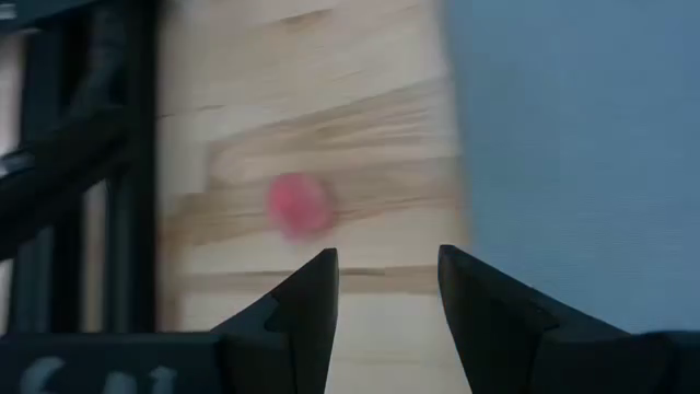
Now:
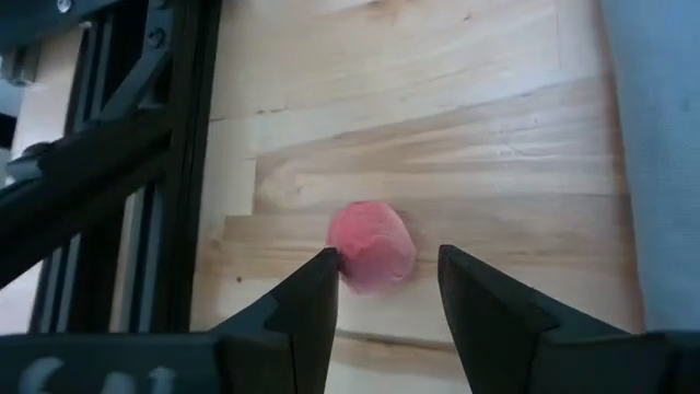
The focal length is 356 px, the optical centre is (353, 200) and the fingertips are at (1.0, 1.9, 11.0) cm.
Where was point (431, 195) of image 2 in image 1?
[341, 166]
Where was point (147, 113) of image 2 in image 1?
[107, 112]
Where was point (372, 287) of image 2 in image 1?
[300, 236]
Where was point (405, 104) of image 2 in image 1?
[318, 98]
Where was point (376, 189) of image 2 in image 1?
[301, 164]
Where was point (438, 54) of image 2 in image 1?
[341, 59]
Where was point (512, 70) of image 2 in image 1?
[396, 70]
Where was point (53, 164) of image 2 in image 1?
[43, 156]
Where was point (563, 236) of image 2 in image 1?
[427, 187]
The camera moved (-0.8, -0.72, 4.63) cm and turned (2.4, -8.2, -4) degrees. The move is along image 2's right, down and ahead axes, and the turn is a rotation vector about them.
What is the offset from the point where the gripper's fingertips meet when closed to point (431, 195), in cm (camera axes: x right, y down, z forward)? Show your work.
Same point in image 1: (341, 166)
Lens distortion: small
Without the rotation = (341, 166) rotated by (-2.4, 8.2, 4) degrees = (394, 182)
Disparity in x = 394 - 431 = -37 px
Pixels from centre = 394 - 353 = 41 px
Depth = (focal length * move right - pixels from centre * move ahead) / disparity = (356 * (-0.8) - 41 * 4.63) / (-37) = (-284.8 - 189.83) / (-37) = -474.63 / (-37) = 12.8 cm
Right of the camera = (x - centre x) * depth / focal length = (431 - 353) * 12.8 / 356 = 2.8 cm
Down from the camera = (y - centre y) * depth / focal length = (195 - 200) * 12.8 / 356 = -0.2 cm
Offset = (right, down, depth) - fingertips = (2.8, -0.2, 12.8) - (1.0, 1.9, 11.0) = (1.8, -2.1, 1.8) cm
Would closing now pinch that exact spot? no
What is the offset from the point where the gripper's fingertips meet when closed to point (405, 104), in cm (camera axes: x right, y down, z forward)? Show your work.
Same point in image 1: (318, 98)
Lens distortion: small
Without the rotation = (318, 98) rotated by (-2.4, 8.2, 4) degrees = (376, 114)
Disparity in x = 376 - 405 = -29 px
Pixels from centre = 376 - 353 = 23 px
Depth = (focal length * move right - pixels from centre * move ahead) / disparity = (356 * (-0.8) - 23 * 4.63) / (-29) = (-284.8 - 106.49) / (-29) = -391.29 / (-29) = 13.5 cm
Right of the camera = (x - centre x) * depth / focal length = (405 - 353) * 13.5 / 356 = 2.0 cm
Down from the camera = (y - centre y) * depth / focal length = (104 - 200) * 13.5 / 356 = -3.6 cm
Offset = (right, down, depth) - fingertips = (2.0, -3.6, 13.5) - (1.0, 1.9, 11.0) = (1.0, -5.5, 2.5) cm
Would closing now pinch that exact spot? no
